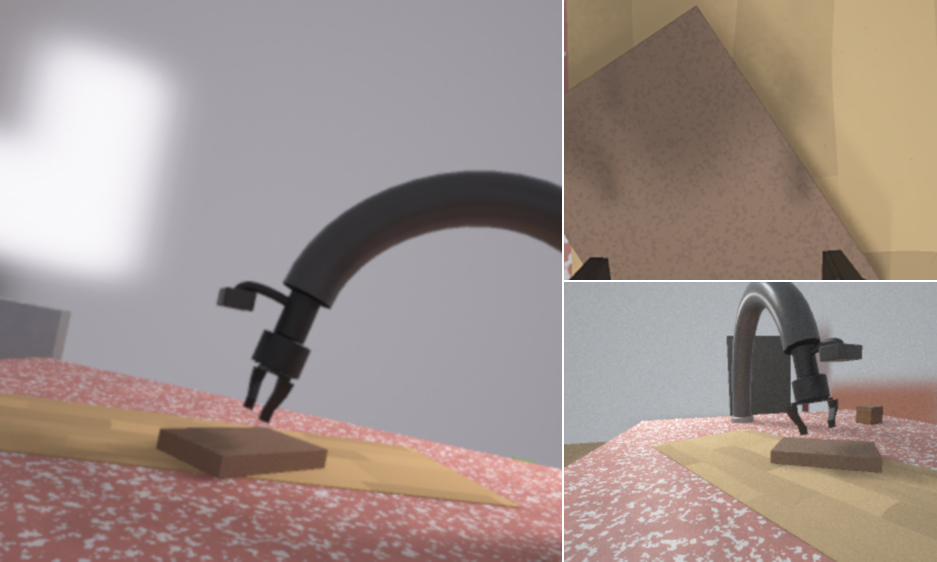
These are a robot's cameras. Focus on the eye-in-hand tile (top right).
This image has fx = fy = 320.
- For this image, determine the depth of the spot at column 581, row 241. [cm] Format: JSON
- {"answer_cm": 15.0}
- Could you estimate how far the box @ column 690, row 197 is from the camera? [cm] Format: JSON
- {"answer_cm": 15.1}
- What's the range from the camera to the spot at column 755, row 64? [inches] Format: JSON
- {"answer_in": 6.9}
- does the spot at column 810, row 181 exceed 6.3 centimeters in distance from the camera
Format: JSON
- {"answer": true}
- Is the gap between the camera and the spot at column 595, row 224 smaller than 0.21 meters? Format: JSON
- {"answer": true}
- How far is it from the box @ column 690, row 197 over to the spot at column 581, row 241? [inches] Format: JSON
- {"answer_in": 2.2}
